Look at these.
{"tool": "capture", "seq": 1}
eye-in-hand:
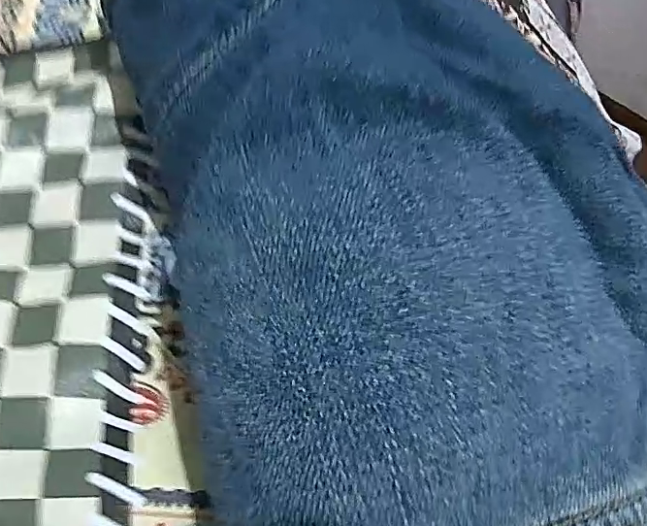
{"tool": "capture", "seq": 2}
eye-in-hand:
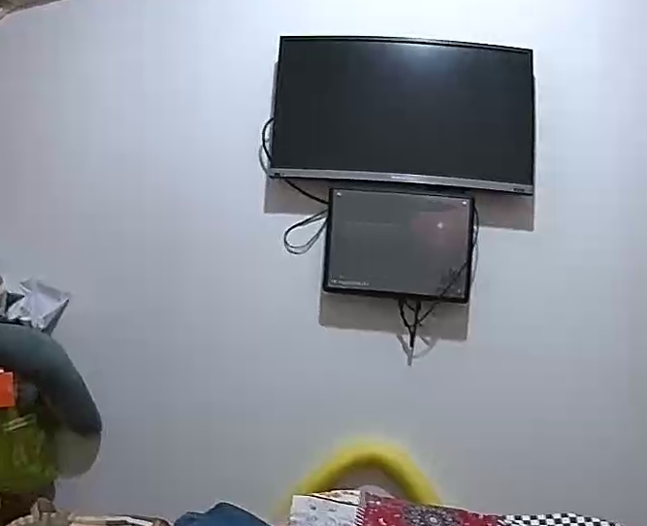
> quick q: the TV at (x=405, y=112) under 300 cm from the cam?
yes
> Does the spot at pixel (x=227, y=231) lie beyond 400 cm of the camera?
no
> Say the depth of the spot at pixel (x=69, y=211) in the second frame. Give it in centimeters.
175.5 cm
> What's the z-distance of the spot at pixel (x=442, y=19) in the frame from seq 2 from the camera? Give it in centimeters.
163.3 cm
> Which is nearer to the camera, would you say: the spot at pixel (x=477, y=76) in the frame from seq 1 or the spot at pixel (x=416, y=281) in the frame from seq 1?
the spot at pixel (x=416, y=281) in the frame from seq 1
